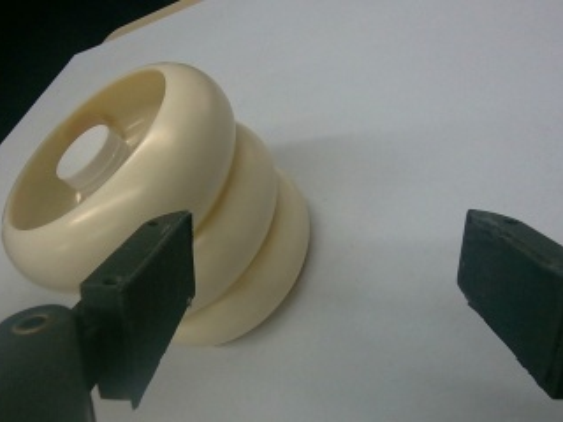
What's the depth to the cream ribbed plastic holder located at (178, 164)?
4.8 inches.
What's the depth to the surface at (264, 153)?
6.6 inches.
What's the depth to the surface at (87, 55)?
24.9 inches.
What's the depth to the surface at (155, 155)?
4.8 inches.
